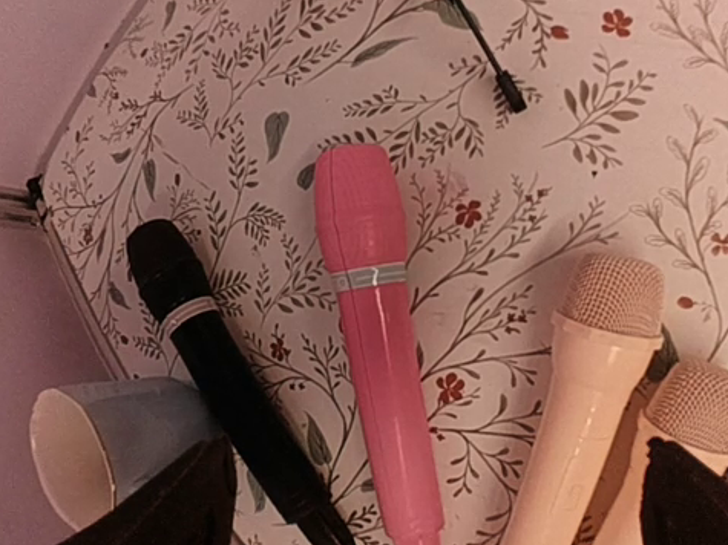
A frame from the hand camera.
With x increasing toward the image's left edge, which of the cup or the pink microphone has the larger x?
Answer:
The cup.
Looking at this photo, which side of the pink microphone holds the black mic, left or right?
Answer:
Left.
To get the black mic out of the picture by the longest sideways route, do I slide it right or left?
Answer:
Right.
Suppose the image is rotated 180 degrees. Which of the pink microphone or the cup would end up nearer the bottom edge?
Answer:
The pink microphone.
